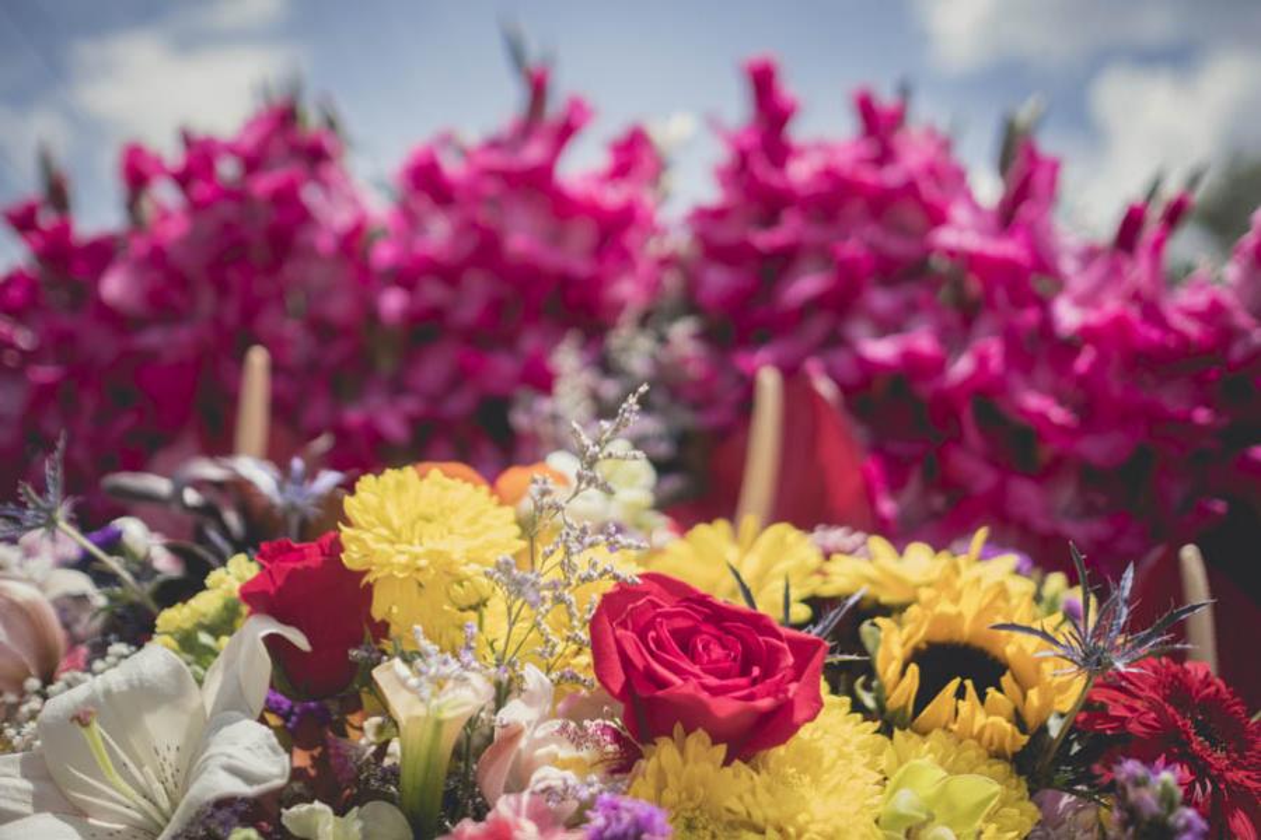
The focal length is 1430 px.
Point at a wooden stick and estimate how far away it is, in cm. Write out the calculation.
Position in the image: (762, 450)
Opposite edges: (758, 521), (772, 367)
Size in pixels = √((772 − 758)² + (521 − 367)²) = 155 px
True size ≈ 8.2 cm
Depth = focal length × true size / size in pixels = 1430 × 8.2 / 155 = 75.7 cm
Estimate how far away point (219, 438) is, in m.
1.040
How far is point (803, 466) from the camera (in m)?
0.793
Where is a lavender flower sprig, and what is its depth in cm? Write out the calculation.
Position in the image: (562, 559)
Opposite edges: (500, 702), (643, 385)
Size in pixels = √((643 − 500)² + (702 − 385)²) = 348 px
True size ≈ 11.4 cm
Depth = focal length × true size / size in pixels = 1430 × 11.4 / 348 = 46.8 cm
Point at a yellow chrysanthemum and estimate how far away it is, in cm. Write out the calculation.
Position in the image: (915, 570)
Opposite edges: (828, 573), (1027, 578)
Size in pixels = √((1027 − 828)² + (578 − 573)²) = 199 px
True size ≈ 7.5 cm
Depth = focal length × true size / size in pixels = 1430 × 7.5 / 199 = 53.9 cm
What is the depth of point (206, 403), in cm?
104.3
